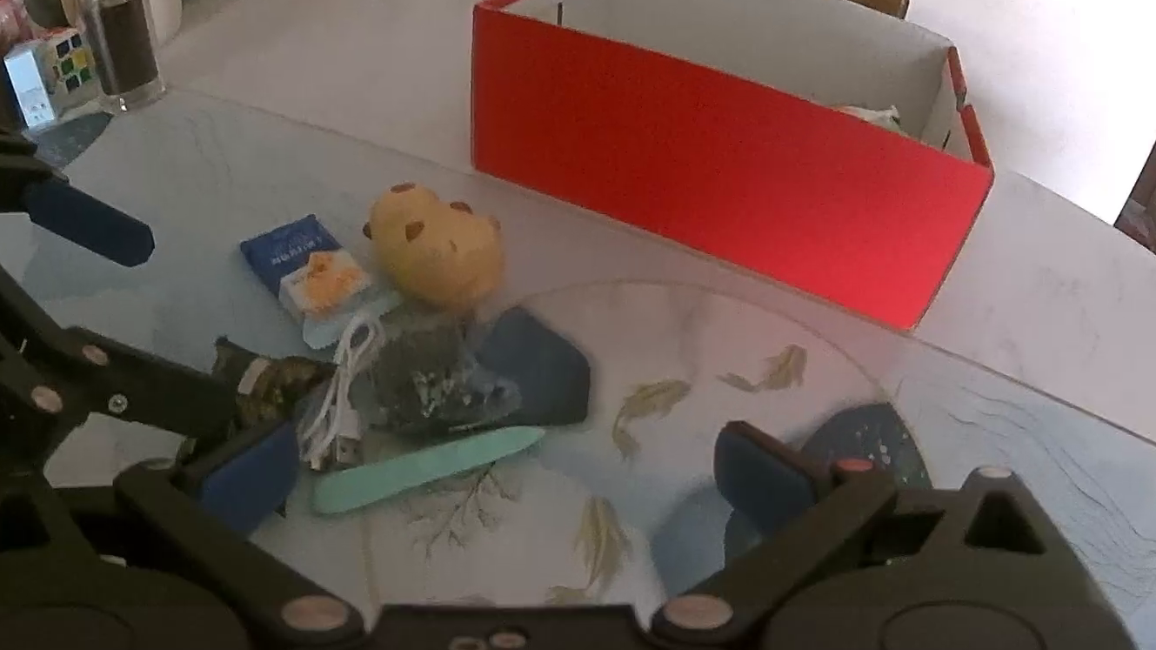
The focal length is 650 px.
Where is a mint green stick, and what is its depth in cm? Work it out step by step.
Pixel: (429, 467)
Edges: (308, 500), (543, 435)
Apparent size = √((543 - 308)² + (500 - 435)²) = 244 px
True size ≈ 9.5 cm
Distance = focal length × true size / apparent size = 650 × 9.5 / 244 = 25.3 cm
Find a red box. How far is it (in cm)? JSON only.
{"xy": [705, 168], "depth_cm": 31.2}
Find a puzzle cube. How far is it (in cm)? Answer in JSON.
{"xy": [63, 63], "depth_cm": 46.8}
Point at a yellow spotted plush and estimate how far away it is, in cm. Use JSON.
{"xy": [436, 245], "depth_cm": 27.3}
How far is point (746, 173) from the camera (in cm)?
30.2
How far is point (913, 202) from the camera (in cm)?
26.1
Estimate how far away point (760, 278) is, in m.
0.334
